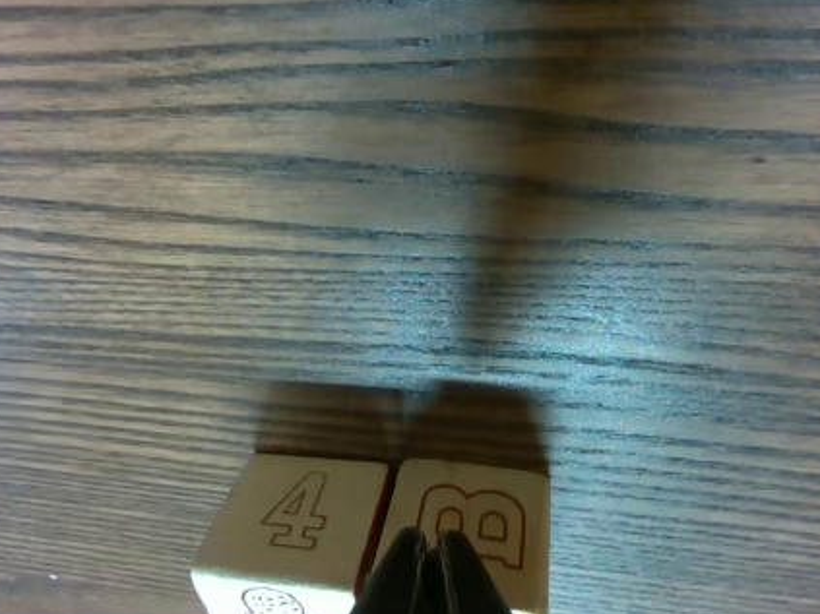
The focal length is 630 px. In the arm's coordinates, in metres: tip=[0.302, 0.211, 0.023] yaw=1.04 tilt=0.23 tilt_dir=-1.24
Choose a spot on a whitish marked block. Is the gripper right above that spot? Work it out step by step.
Whitish marked block: at (276, 568)
Where the gripper would land: (452, 428)
Offset right in the picture ≈ -0.026 m
Offset up in the picture ≈ -0.011 m
Picture right, in the arm's axes = (cos(yaw), sin(yaw)) = (cos(1.04), sin(1.04)) = (0.506, 0.862)
Picture up, in the arm's axes = (-sin(yaw), cos(yaw)) = (-0.862, 0.506)
Move = offset right * picture right + offset up * picture up = -0.026 * (0.506, 0.862) + (-0.011) * (-0.862, 0.506) = (-0.004, -0.028) m
New position = tip + move = (0.302, 0.211) + (-0.004, -0.028) = (0.298, 0.183) m
Length of the move = sqrt((-0.004)^2 + (-0.028)^2) = 0.028 m
Lined up (within 0.02 m)? 0.028 >= 0.02, so no
